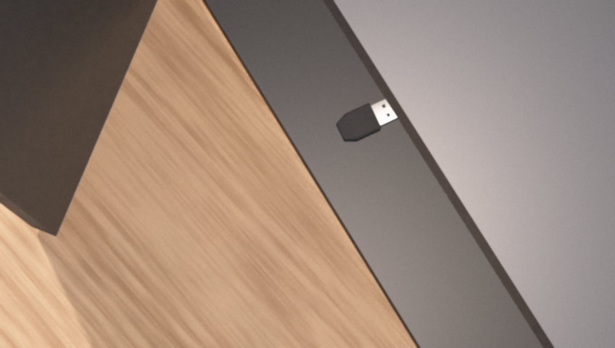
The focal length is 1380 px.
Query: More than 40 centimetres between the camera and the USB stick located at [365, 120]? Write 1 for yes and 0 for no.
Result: 1
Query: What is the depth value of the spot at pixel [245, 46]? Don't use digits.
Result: Seventy-three centimetres.
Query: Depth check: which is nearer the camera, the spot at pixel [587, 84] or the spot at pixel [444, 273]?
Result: The spot at pixel [587, 84].
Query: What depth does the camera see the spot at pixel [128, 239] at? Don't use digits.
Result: Seventy-three centimetres.
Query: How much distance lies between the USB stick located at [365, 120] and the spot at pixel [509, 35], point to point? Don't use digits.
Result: Thirty-one centimetres.
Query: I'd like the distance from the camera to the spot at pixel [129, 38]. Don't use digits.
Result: Seventy-two centimetres.
